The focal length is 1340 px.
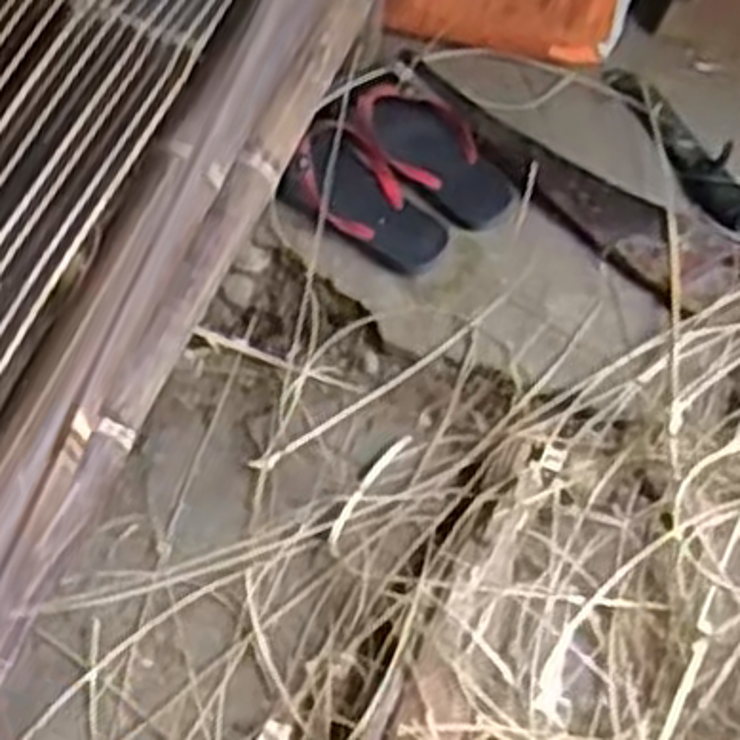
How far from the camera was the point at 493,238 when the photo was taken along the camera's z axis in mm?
1466

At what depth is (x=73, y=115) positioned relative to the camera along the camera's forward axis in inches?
46.79

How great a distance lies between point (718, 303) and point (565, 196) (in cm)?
19.8

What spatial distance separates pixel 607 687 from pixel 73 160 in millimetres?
694

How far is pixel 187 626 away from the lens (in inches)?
51.62

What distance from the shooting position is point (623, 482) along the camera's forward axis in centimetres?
137.0

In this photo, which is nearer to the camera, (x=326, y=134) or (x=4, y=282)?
(x=4, y=282)

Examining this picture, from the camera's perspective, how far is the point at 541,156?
4.895 feet

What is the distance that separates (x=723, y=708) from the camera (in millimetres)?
1281

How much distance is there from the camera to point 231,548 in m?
1.349

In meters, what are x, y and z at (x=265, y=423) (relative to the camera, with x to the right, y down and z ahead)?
(-0.111, 0.056, 1.413)

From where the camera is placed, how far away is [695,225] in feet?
4.814

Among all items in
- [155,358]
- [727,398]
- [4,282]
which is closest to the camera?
[4,282]

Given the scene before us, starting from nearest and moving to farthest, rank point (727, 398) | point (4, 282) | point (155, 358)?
point (4, 282), point (155, 358), point (727, 398)

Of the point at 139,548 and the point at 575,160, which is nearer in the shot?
the point at 139,548

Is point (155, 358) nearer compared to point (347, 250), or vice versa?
point (155, 358)

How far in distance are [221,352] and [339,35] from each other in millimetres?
361

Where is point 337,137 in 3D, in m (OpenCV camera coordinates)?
(-0.036, -0.255, 1.474)

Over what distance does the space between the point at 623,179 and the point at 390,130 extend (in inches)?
10.21

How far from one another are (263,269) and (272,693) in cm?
46.1

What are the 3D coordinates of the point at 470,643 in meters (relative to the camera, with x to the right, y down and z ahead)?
(0.094, 0.257, 1.269)

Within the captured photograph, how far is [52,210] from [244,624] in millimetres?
449

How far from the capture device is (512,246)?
1.460 m
